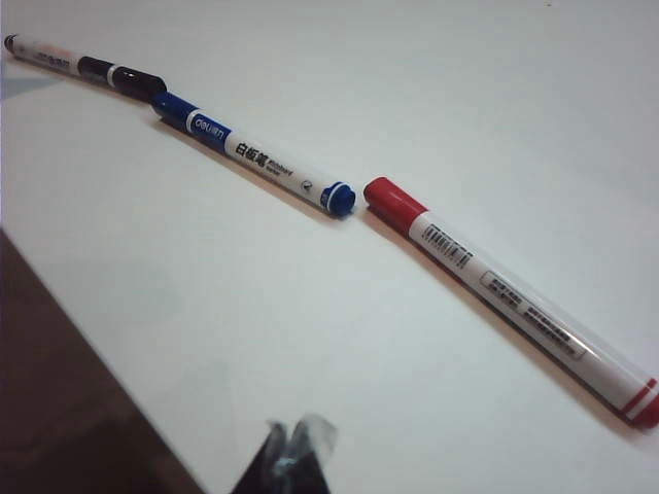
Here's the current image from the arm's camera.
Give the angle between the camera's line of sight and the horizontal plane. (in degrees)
50

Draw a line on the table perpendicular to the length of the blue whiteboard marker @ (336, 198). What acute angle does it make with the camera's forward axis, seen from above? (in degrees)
39

